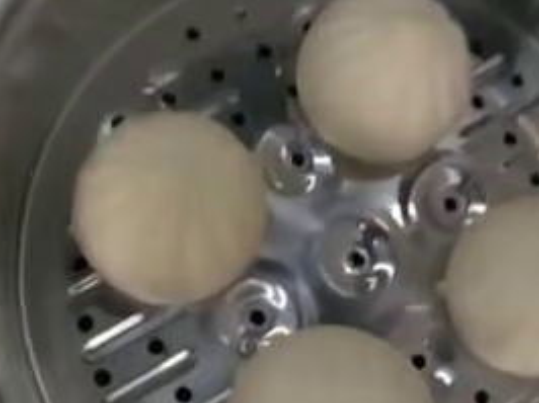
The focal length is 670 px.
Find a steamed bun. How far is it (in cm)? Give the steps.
Pixel: (167, 213)
Opposite edges: (102, 276), (238, 140)
Apparent size = sqrt((238 - 102)^2 + (276 - 140)^2) = 192 px
True size: about 7.5 cm
Depth = focal length * true size / apparent size = 670 * 7.5 / 192 = 26.2 cm
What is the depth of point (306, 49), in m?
0.277
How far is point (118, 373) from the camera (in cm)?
27.4
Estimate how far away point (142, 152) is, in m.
0.248
